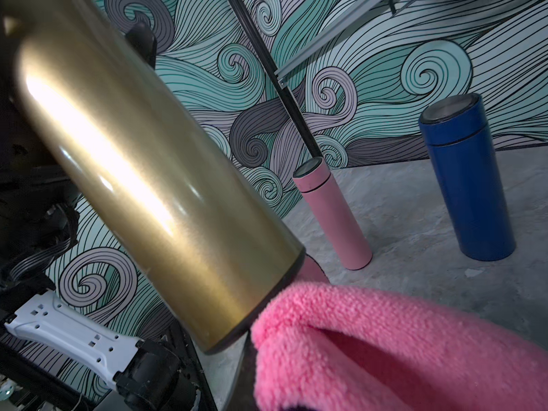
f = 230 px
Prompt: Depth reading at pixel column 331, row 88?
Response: about 761 millimeters

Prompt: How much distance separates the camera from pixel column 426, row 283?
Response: about 378 millimeters

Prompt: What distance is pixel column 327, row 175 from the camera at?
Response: about 406 millimeters

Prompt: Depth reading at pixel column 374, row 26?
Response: about 570 millimeters

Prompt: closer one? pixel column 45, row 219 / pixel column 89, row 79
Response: pixel column 89, row 79

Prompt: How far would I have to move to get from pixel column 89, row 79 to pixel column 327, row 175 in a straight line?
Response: about 357 millimeters

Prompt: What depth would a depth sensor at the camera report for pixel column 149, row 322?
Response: about 687 millimeters

